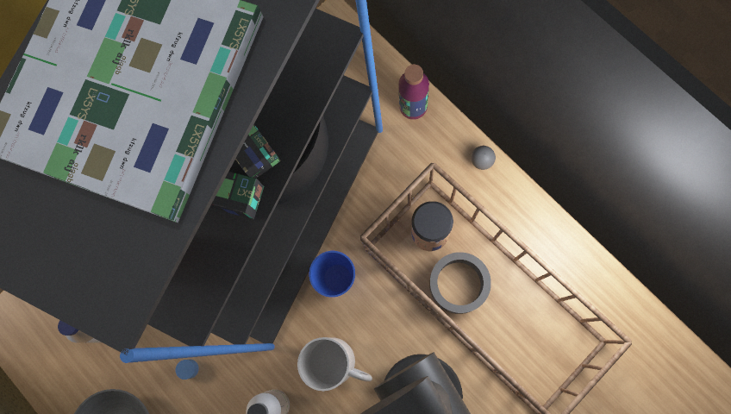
Distance of the bottle located at (413, 92) from the lens (cm)? Digits only.
110.3

Camera-to-cup located at (332, 273) range (cm)? Digits only.
117.3

Of the spot at (465, 129) and the spot at (198, 189), which lies nearer to the camera?
spot at (198, 189)

Tell me how far into the scene the ball located at (483, 157) sits, measured from the camera. (Unit: cm) Digits only.
115.7

How far off is the ball located at (483, 157) from the cup located at (332, 273) (cm)? Digits only.
33.1

Say which is more distant from the camera: the spot at (289, 210) or the mug located at (328, 364).
mug located at (328, 364)

